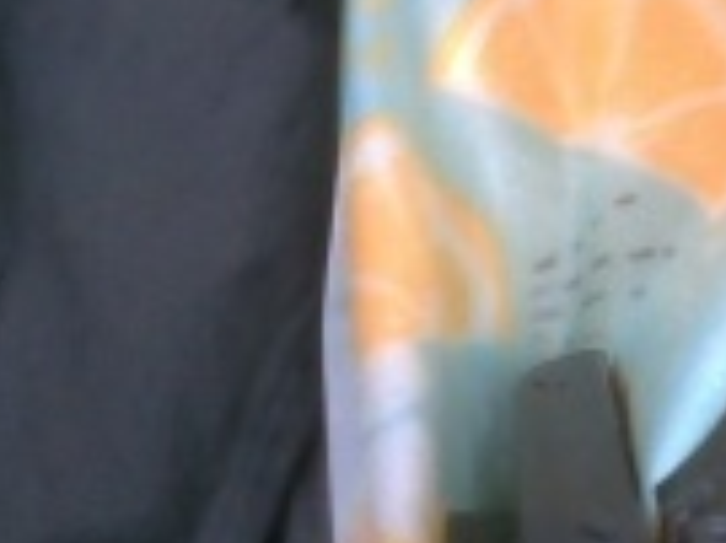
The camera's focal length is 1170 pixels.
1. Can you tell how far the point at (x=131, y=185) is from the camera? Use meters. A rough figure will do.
0.21 meters.
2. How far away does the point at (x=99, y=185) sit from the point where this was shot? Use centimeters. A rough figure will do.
21 centimeters.
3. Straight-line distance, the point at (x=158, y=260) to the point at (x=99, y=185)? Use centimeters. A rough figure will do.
2 centimeters.
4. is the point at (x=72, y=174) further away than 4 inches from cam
Yes.
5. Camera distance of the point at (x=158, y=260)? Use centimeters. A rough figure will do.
21 centimeters.
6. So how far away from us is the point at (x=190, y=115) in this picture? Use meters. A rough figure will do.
0.21 meters.
